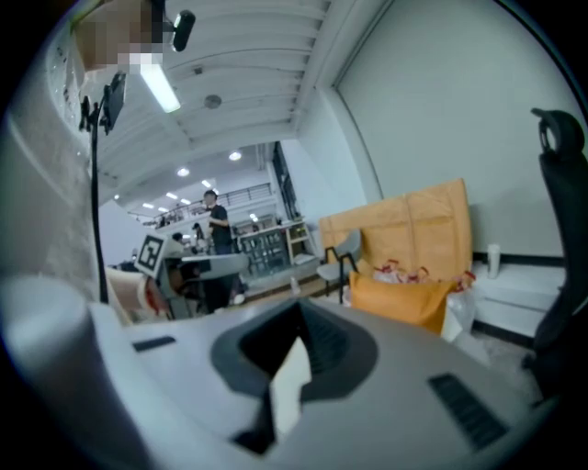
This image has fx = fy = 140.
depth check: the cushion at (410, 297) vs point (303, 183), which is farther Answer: point (303, 183)
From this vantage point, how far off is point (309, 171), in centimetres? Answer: 239.3
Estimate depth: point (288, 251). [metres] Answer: 2.619
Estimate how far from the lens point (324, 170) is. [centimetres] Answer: 187.1
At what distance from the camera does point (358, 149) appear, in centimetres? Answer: 127.9
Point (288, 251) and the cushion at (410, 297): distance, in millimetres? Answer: 2377
